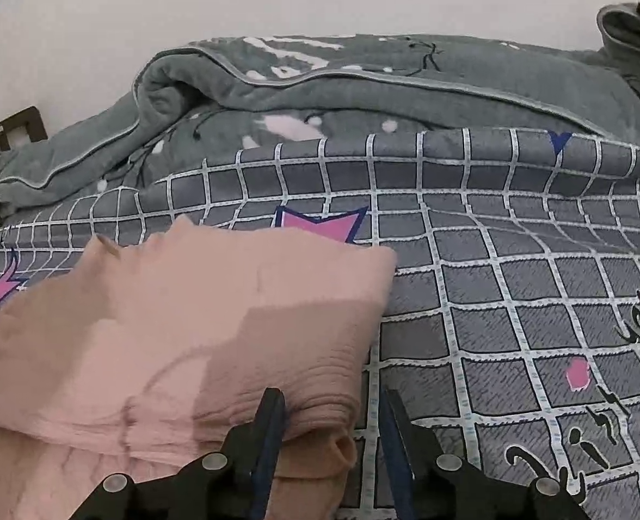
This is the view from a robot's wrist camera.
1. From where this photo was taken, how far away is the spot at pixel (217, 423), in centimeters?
12.1 cm
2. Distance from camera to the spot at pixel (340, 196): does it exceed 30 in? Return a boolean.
False
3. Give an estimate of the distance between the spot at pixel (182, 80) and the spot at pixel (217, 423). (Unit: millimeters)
392 mm
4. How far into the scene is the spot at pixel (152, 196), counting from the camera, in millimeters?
335 mm
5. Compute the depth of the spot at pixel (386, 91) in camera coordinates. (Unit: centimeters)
30.4 cm
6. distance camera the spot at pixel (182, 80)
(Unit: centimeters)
34.8 cm
